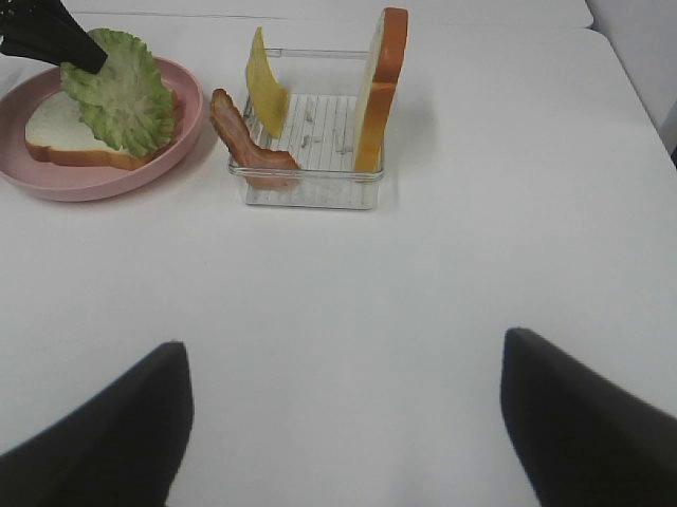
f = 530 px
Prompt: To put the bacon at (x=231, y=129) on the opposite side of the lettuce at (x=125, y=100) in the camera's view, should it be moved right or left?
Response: Left

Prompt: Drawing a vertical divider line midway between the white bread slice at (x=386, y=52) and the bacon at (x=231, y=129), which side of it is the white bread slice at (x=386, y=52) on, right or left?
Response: Right

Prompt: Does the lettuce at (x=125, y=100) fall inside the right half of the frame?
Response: No

